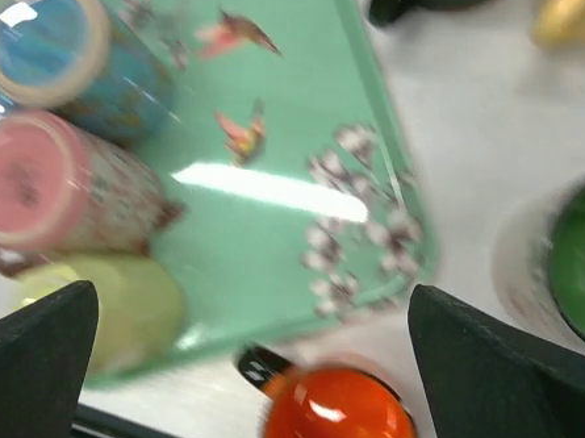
If an object sitting exactly at the photo's centre swapped places with the blue mug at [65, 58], which way would the blue mug move, right or left? right
When listing objects in order starting from the image's left edge, does the blue mug come after or before the gripper? before
